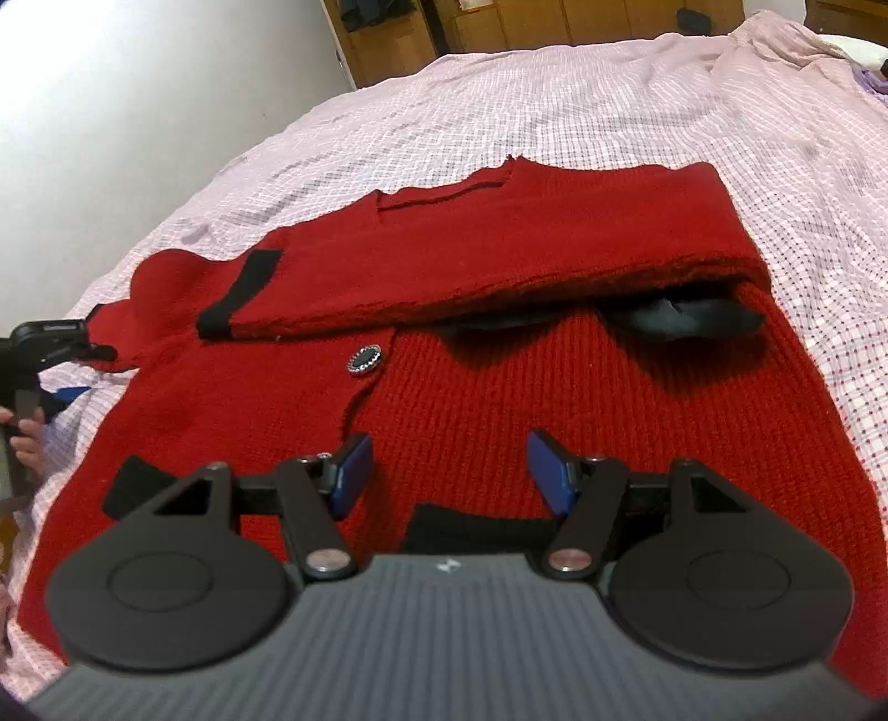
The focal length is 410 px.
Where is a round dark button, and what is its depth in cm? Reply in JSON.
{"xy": [364, 358], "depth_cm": 21.7}
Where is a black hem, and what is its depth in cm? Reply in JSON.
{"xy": [472, 527], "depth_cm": 12.7}
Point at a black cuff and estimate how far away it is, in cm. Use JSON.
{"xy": [239, 294], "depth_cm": 31.5}
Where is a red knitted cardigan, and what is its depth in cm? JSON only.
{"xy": [500, 400], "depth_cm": 17.7}
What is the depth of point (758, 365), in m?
0.139
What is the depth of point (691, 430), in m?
0.136
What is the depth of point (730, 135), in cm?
30.4
